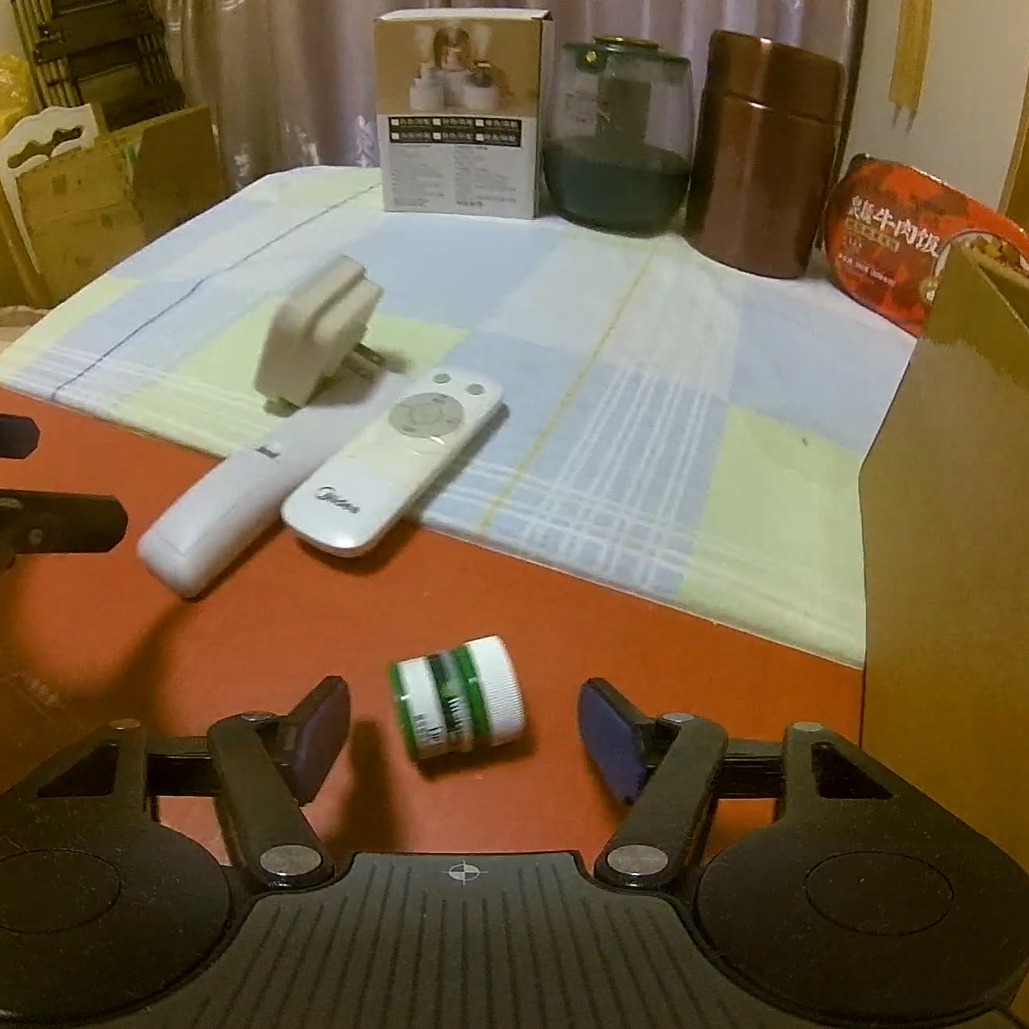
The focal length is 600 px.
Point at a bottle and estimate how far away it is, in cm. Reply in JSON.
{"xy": [457, 696], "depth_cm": 15.1}
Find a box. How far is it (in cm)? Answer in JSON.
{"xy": [971, 555], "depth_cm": 11.8}
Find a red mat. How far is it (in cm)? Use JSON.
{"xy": [274, 634], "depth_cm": 19.7}
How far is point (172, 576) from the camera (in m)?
0.20
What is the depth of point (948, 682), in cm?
11.4
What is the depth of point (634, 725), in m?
0.10
